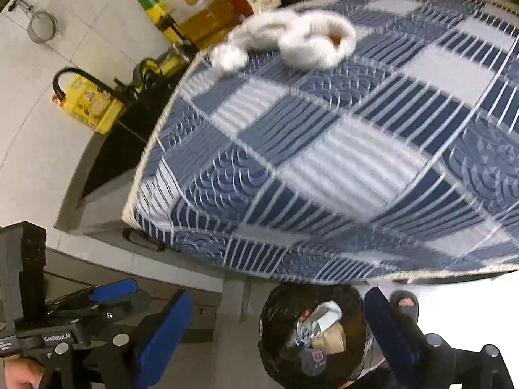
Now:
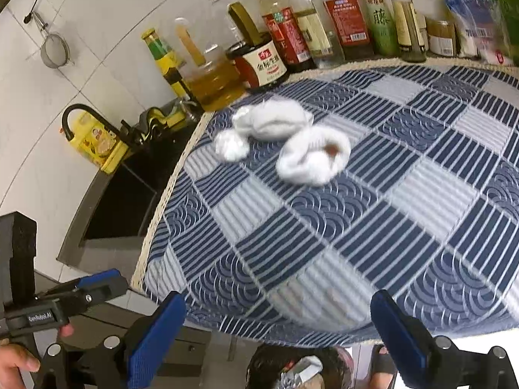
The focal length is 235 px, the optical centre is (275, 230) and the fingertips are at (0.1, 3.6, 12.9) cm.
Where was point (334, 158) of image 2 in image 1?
[340, 43]
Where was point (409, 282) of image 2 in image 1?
[450, 139]
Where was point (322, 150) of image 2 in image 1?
[325, 36]
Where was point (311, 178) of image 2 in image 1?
[317, 57]
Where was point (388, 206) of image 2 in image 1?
[405, 79]
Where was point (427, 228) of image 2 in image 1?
[452, 96]
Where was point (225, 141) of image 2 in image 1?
[222, 52]
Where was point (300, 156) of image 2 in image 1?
[303, 32]
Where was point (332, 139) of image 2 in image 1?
[335, 22]
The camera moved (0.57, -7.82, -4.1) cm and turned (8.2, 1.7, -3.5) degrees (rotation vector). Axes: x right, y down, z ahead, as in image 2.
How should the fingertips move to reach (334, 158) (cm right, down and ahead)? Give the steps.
In image 1: (340, 43)
Lens distortion: too large to triangulate
Estimated depth ~ 23.8 cm
Right of the camera ~ 6.3 cm
Down from the camera ~ -7.7 cm
Offset = (right, down, depth) - fingertips = (6.3, -7.7, 23.8) - (0.1, 3.6, 12.9) = (6.2, -11.3, 10.9) cm
Between the fingers? no
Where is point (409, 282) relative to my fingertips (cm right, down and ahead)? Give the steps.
In image 1: (450, 139)
Lens distortion: too large to triangulate
Estimated depth ~ 16.7 cm
Right of the camera ~ 11.0 cm
Down from the camera ~ 4.3 cm
Offset = (right, down, depth) - fingertips = (11.0, 4.3, 16.7) - (0.1, 3.6, 12.9) = (10.9, 0.7, 3.8) cm
Between the fingers? no
